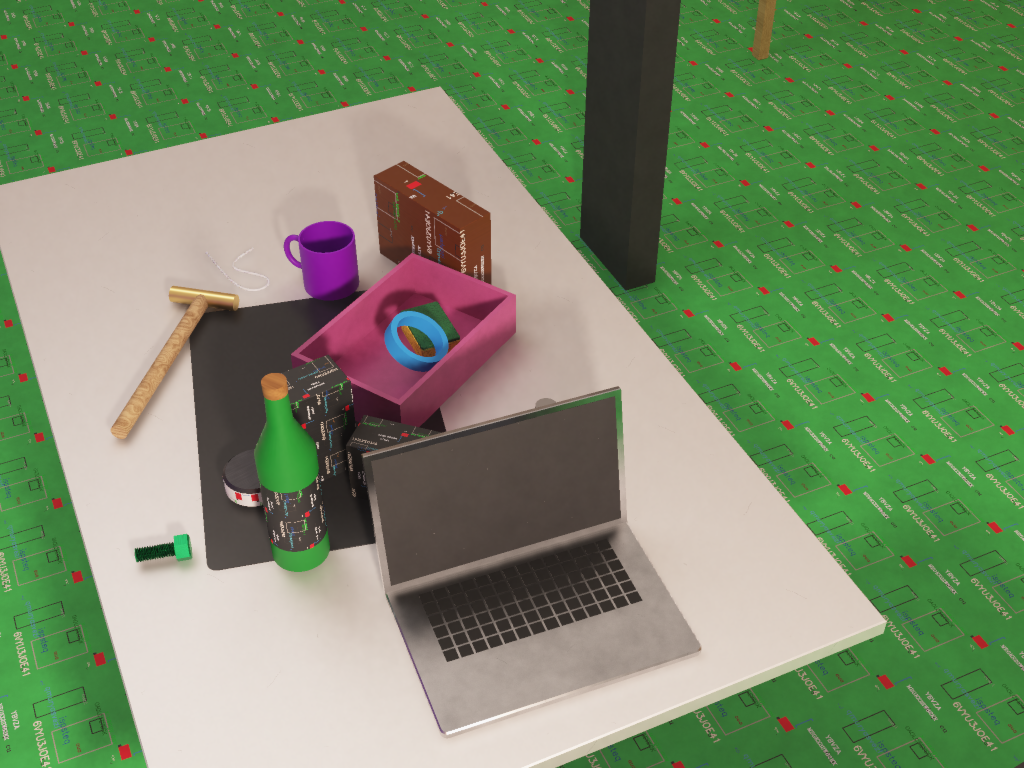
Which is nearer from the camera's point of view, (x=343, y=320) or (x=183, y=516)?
(x=183, y=516)

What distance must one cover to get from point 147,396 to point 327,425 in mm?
335

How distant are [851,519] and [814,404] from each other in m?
0.337

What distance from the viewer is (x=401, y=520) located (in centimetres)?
163.8

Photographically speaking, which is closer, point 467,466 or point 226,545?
point 467,466

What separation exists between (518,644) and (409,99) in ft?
4.473

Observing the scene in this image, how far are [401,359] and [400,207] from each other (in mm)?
315

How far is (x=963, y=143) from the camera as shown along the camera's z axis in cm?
366.1

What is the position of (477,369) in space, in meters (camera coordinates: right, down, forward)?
(-0.053, -0.022, 2.016)

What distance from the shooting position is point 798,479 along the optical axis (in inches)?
106.13

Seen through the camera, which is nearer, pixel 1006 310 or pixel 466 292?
pixel 466 292

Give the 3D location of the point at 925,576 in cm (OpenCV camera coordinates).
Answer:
(78.9, 36.7, 250.5)

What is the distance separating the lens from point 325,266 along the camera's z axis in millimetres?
2098

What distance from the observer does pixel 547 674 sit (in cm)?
158.7

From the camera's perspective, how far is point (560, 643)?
1621mm

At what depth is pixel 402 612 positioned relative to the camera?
1.657 metres

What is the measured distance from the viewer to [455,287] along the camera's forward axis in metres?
2.091
